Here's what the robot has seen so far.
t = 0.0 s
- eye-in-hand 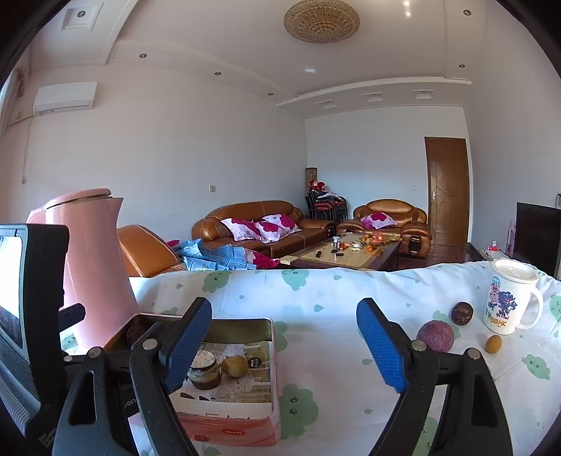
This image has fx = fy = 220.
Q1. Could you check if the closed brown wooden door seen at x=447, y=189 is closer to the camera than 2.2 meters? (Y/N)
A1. N.

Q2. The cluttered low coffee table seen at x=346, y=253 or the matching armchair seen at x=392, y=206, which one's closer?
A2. cluttered low coffee table

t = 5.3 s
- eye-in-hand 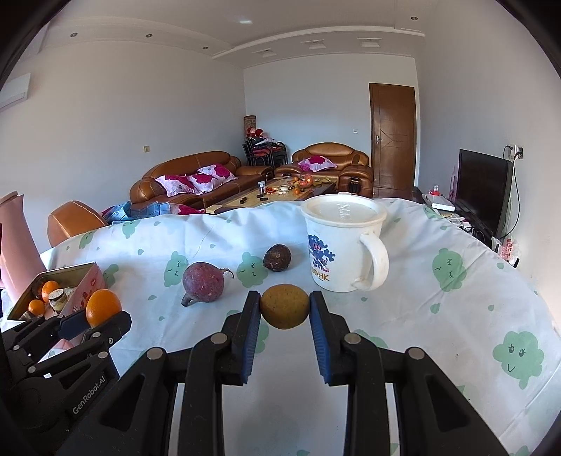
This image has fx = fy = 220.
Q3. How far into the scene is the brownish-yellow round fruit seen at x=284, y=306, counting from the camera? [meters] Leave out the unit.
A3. 0.11

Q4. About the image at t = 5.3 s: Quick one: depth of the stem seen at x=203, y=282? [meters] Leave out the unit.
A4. 0.22

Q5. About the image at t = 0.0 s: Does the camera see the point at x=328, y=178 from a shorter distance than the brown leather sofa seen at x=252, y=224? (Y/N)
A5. N.

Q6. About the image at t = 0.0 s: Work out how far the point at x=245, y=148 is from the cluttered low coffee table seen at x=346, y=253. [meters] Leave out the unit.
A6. 2.43

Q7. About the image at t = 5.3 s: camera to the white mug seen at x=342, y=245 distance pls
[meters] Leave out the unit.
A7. 0.22

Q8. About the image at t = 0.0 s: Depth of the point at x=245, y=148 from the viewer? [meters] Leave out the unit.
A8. 3.22

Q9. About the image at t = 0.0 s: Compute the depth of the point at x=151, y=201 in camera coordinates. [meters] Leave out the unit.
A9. 2.12

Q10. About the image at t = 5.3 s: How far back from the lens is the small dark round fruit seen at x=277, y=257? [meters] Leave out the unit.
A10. 0.29

